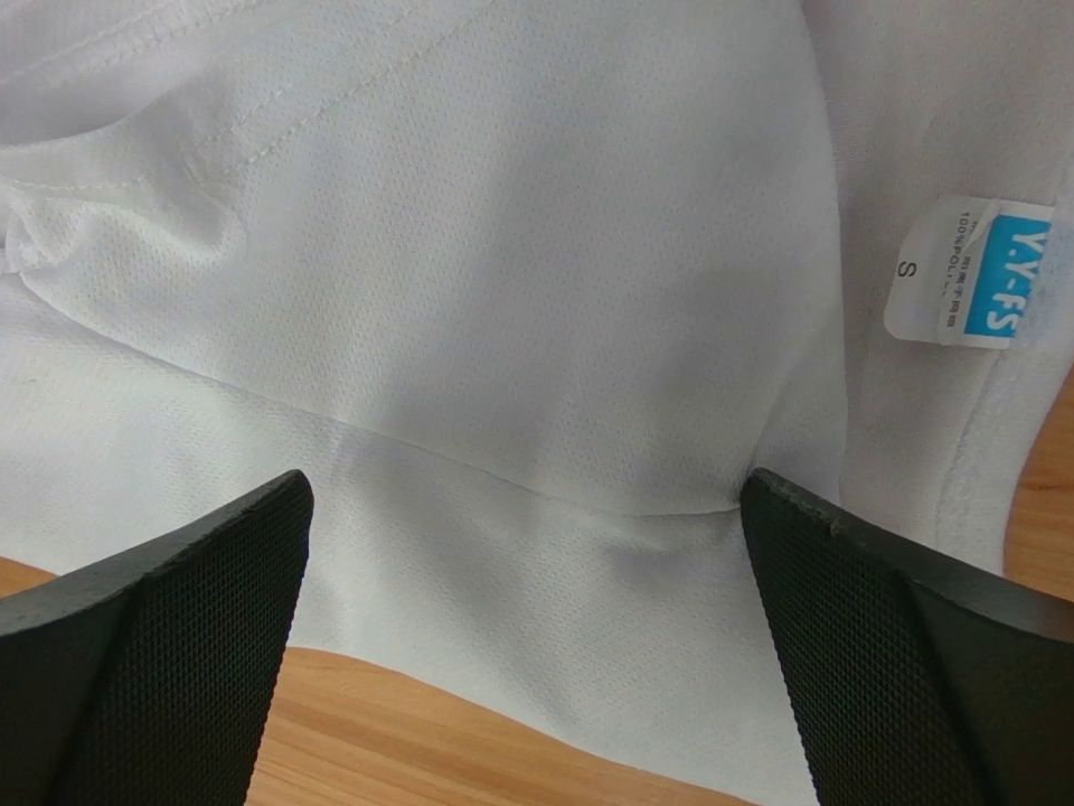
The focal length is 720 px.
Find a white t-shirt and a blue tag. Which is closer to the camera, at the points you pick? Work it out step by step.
White t-shirt: at (446, 253), depth ≈ 14.7 cm
Blue tag: at (1014, 253), depth ≈ 12.6 cm
Depths: 12.6 < 14.7
Closer: blue tag
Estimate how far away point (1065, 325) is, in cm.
12.8
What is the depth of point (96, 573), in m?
0.095
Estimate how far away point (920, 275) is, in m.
0.131
